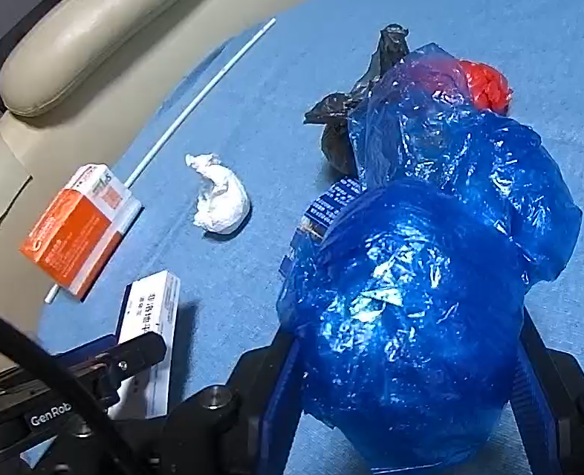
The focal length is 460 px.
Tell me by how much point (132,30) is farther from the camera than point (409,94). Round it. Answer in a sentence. Depth difference is 0.47 m.
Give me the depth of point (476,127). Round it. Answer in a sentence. Point (476,127) sits about 0.12 m away.
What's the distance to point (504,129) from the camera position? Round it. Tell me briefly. Maybe 0.12 m.
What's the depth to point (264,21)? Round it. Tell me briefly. Around 0.71 m.
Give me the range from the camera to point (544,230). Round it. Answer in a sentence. It's roughly 0.11 m from the lens.
